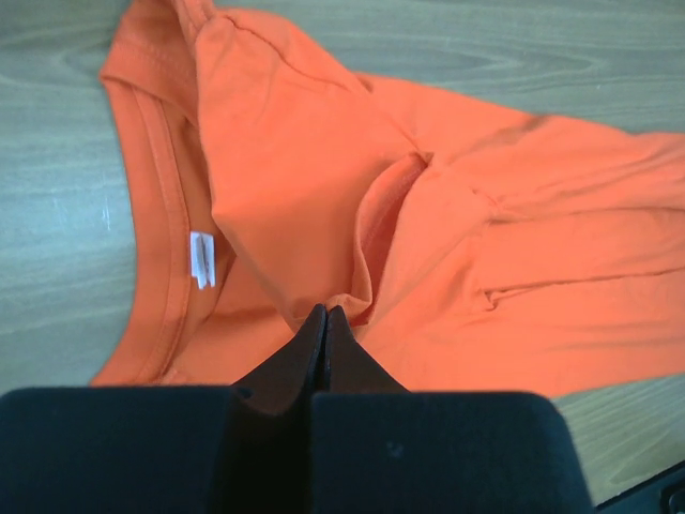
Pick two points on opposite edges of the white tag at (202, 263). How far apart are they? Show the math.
Actual span ≈ 3.1 cm
Edges: (202, 232), (202, 288)
Span in pixels = 288 - 232 = 56 px
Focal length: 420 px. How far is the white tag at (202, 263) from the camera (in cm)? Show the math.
Distance from the camera = focal length × actual span / span in pixels = 420 × 3.1 / 56 = 23.2 cm
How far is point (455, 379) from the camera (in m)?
0.313
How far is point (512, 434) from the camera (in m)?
0.031
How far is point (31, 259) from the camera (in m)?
0.211
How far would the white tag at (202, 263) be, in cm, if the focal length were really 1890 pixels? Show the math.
Distance from the camera = focal length × actual span / span in pixels = 1890 × 3.1 / 56 = 104.6 cm
